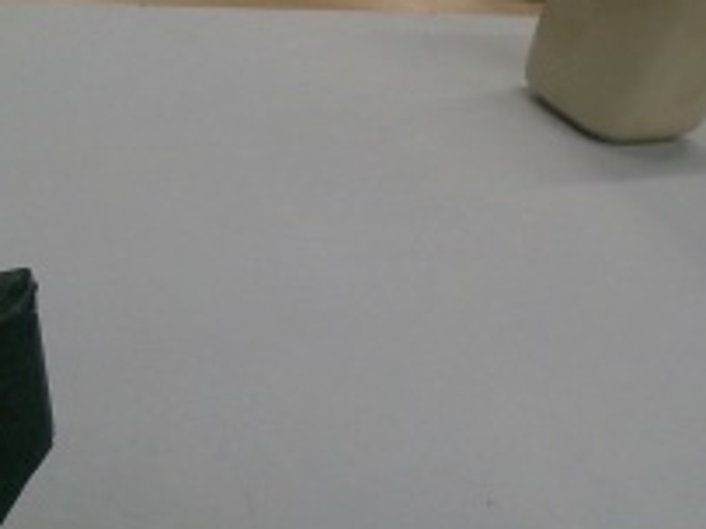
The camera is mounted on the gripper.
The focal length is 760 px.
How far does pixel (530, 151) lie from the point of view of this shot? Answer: 36.6 cm
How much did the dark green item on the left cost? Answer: I can't tell its price from the photo.
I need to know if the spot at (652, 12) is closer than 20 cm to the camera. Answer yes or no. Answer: no
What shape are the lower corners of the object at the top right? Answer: Rounded
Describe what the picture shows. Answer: A plain light grey surface takes up most of the view, with part of a tan object at the top right and part of a dark green object at the left edge.
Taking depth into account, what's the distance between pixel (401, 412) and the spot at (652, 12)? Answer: 24.4 cm
